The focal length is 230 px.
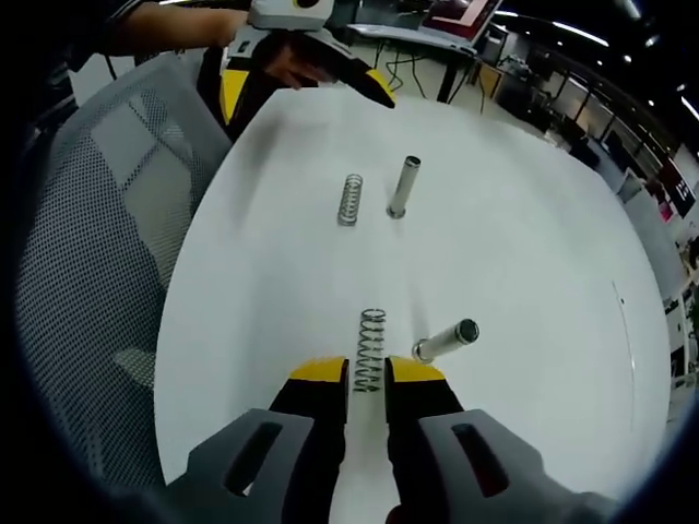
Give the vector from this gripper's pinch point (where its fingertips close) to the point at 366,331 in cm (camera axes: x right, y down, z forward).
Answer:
(0.1, -1.6, 1.4)

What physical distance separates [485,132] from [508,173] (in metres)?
0.140

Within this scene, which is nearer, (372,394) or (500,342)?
(372,394)

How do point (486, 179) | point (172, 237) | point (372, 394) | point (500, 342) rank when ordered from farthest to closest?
point (486, 179)
point (172, 237)
point (500, 342)
point (372, 394)

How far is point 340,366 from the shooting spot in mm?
99

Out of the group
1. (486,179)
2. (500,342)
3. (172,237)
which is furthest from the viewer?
(486,179)

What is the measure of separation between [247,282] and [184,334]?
2.48 inches

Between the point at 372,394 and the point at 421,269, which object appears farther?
the point at 421,269

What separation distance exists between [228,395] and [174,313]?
0.242 feet

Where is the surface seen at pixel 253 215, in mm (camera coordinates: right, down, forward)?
(-88, -36, 181)

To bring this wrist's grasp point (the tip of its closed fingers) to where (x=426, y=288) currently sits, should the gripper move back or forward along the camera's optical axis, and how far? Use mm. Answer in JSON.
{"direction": "forward", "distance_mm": 36}

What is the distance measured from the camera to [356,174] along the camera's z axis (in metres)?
0.218

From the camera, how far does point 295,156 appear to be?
9.06 inches

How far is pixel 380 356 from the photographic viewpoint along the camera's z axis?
0.131m

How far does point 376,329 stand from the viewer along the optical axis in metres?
0.141

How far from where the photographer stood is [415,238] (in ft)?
0.605

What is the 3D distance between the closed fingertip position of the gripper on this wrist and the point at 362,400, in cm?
2.3

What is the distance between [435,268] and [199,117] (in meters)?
0.307

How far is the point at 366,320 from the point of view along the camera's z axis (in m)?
0.144

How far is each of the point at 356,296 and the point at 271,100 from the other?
38.9cm

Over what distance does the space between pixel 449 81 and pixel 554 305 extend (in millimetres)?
731

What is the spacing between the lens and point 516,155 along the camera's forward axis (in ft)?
1.062

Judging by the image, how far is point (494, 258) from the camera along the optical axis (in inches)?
7.25

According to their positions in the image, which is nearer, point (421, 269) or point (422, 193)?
point (421, 269)

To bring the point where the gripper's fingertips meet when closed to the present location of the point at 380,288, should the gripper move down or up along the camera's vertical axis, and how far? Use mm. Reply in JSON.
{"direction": "up", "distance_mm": 41}

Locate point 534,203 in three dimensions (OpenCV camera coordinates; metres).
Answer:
(0.246, -0.076, 0.247)

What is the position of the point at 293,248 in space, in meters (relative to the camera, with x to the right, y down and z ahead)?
(-0.048, -0.008, 0.167)
